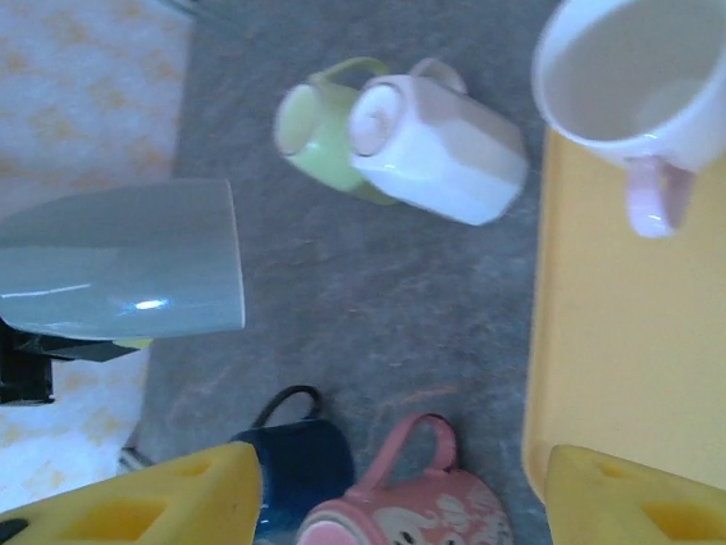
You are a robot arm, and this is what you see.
### Which side of the yellow tray near (x=669, y=360) do I nudge, right or left, so it ends up farther from the middle of the image?
left

### Which way should the gripper move sideways to back away from the dark blue glazed ceramic mug near (x=304, y=455), right or left, from the camera's view?
right

